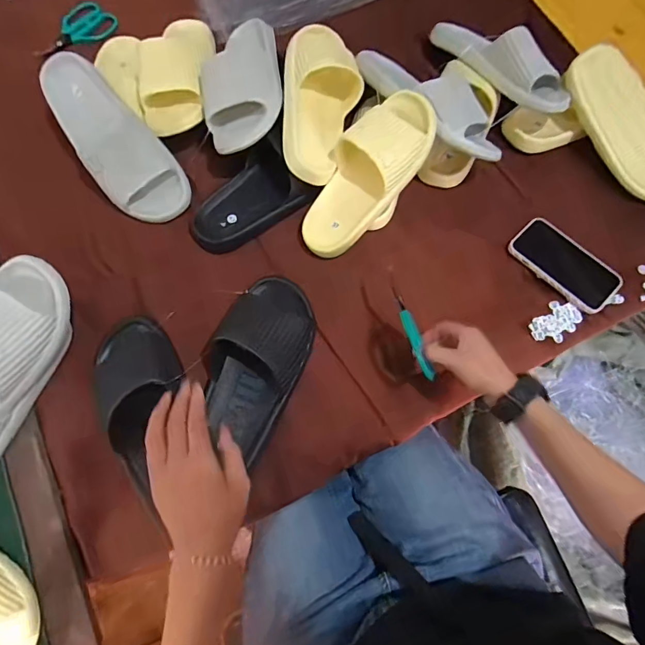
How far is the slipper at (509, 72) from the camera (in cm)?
62.3
